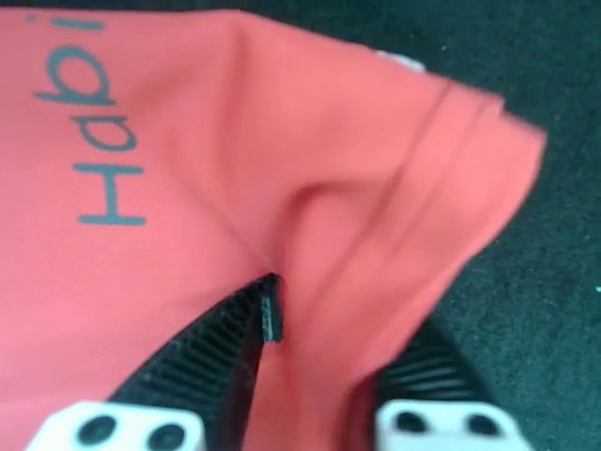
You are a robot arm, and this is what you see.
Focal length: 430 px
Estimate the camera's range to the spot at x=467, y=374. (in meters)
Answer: about 0.089 meters
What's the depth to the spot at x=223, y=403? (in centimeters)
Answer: about 8.5 centimeters
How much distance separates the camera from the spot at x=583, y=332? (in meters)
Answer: about 0.132 meters
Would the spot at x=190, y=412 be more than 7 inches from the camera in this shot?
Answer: no
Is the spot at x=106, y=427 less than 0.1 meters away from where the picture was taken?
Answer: yes
